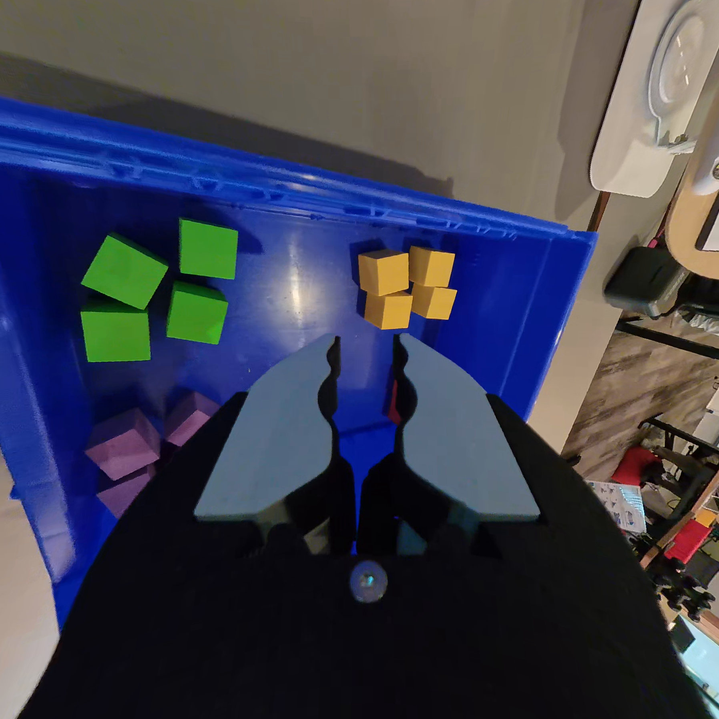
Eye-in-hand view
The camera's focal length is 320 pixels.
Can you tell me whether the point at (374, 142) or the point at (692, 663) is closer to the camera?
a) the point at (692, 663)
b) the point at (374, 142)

b

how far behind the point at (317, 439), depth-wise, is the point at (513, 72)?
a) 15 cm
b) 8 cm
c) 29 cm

a

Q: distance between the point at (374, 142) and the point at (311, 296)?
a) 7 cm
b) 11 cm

b

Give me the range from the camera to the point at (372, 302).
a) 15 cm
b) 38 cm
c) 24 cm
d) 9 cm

c

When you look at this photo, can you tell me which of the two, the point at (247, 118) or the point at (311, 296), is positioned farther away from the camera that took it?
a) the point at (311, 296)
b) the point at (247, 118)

a

